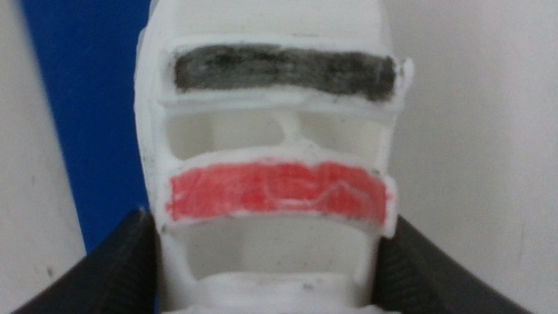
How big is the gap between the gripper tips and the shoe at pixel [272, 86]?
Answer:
1.9 inches.
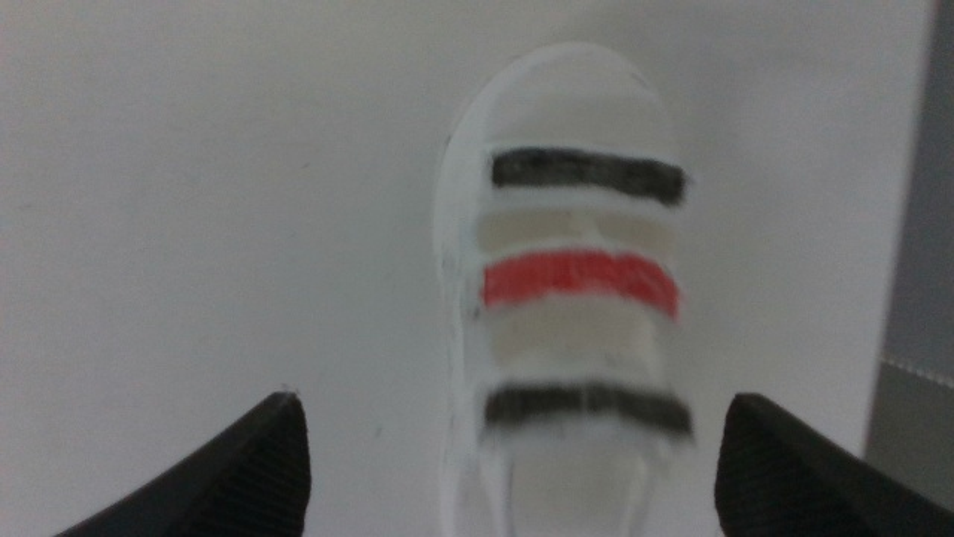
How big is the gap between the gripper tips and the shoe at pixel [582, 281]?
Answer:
1.5 inches.
